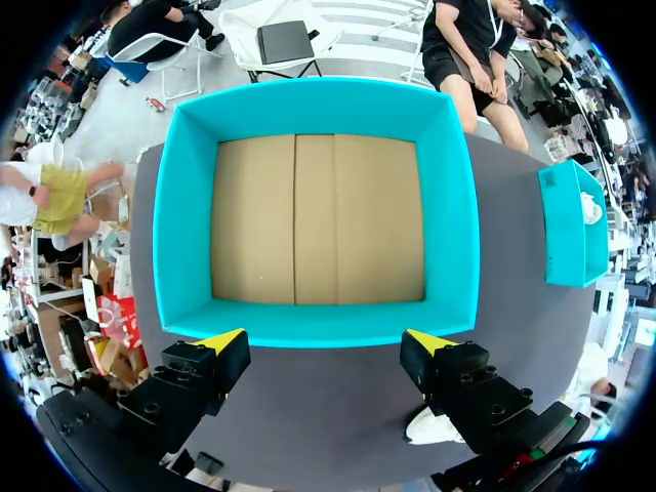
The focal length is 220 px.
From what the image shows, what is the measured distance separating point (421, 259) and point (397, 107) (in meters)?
0.24

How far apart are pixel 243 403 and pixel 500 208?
666 millimetres

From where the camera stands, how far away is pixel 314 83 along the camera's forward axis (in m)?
0.20

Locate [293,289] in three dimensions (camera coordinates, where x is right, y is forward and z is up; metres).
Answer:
(-0.051, 0.329, -0.060)

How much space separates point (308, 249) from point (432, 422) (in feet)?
1.37

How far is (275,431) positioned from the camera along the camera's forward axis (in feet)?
1.11

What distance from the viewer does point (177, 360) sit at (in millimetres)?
62

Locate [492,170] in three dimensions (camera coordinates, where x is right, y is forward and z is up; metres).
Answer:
(0.356, 0.340, 0.172)

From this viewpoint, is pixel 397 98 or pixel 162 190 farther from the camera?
pixel 397 98

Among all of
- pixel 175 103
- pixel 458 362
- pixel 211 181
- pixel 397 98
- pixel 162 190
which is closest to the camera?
pixel 458 362

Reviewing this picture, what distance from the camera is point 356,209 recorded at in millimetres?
331

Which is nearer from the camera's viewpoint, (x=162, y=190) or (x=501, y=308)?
(x=162, y=190)

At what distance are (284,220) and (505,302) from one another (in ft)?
1.58

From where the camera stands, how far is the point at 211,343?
0.09 m

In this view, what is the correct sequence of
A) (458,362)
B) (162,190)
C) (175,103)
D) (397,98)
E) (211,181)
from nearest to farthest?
(458,362), (162,190), (397,98), (211,181), (175,103)

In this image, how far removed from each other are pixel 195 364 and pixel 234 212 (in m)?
0.30

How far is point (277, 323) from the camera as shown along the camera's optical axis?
0.804ft

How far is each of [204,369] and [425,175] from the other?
14.28 inches

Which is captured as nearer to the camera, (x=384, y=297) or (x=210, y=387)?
(x=210, y=387)

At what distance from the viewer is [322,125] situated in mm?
303

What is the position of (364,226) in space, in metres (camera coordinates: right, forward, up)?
(0.059, 0.331, 0.038)

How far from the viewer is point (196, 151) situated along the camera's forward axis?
0.26m

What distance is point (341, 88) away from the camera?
21.1cm
